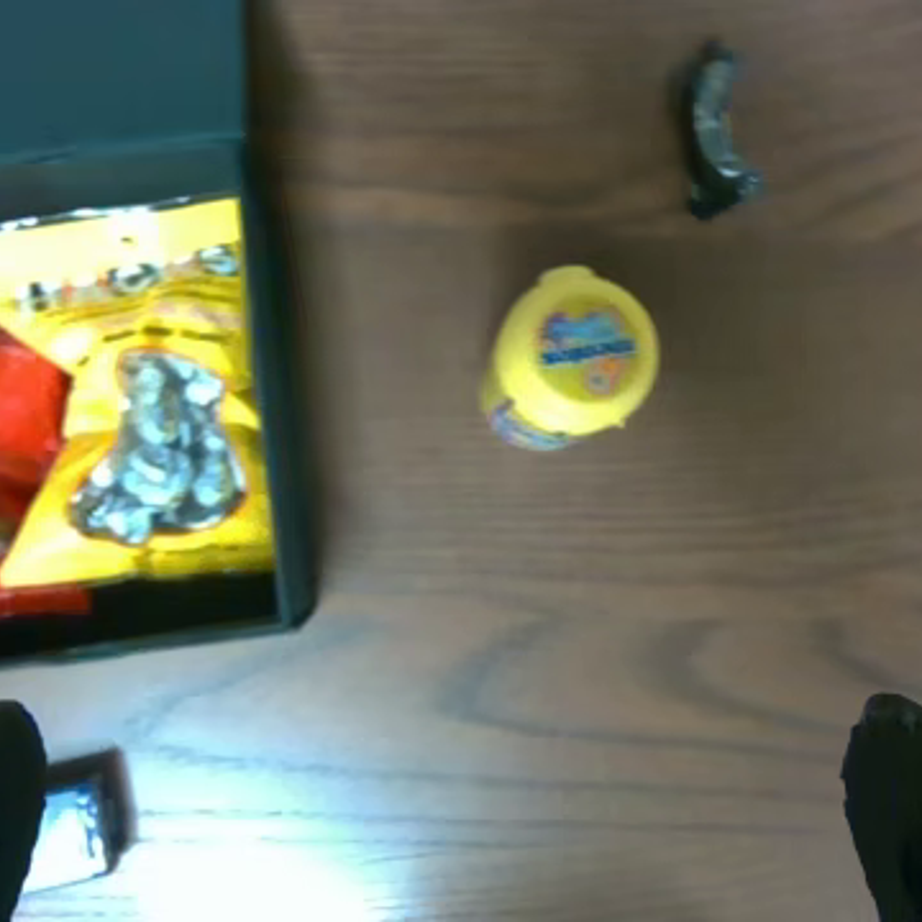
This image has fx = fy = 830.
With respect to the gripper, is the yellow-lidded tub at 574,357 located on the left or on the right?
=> right
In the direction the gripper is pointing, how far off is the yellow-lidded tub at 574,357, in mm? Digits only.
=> 206
